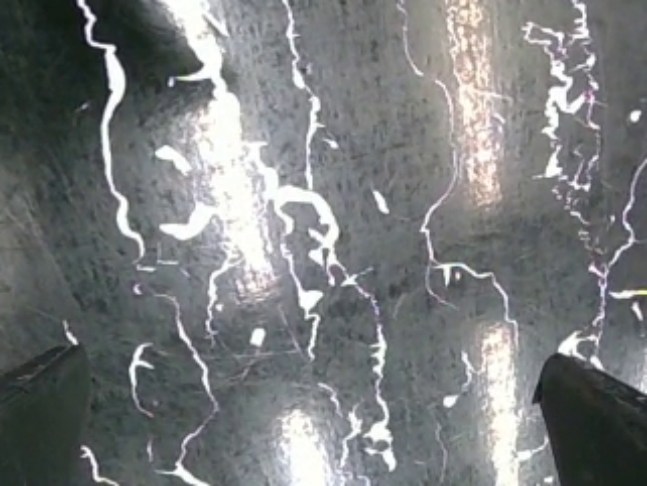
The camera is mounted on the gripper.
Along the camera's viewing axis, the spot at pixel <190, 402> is 10.2in out.
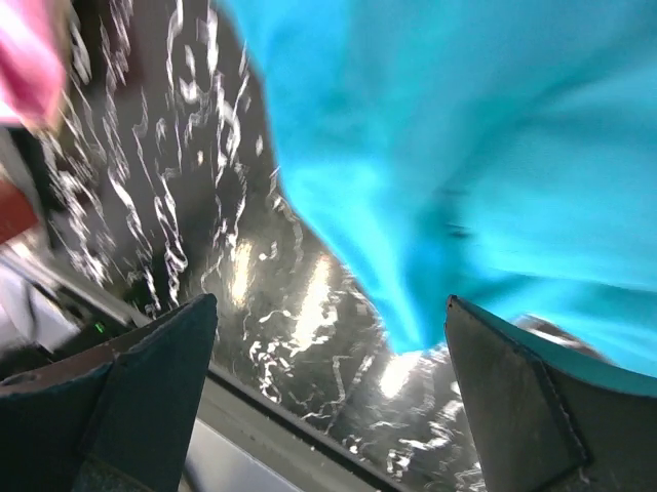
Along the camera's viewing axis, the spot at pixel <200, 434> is 23.6in out.
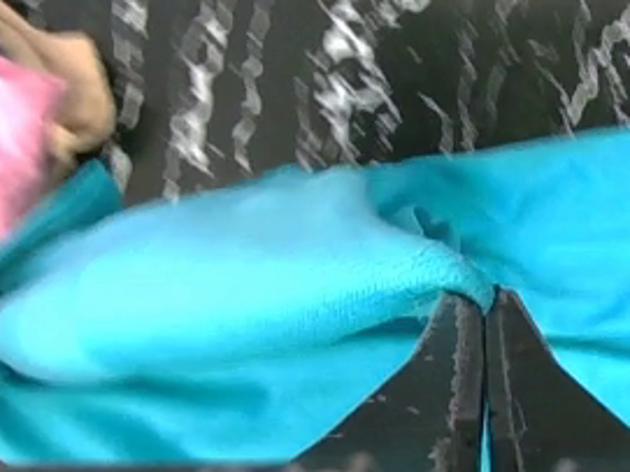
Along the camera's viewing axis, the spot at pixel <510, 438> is 3.4in out.
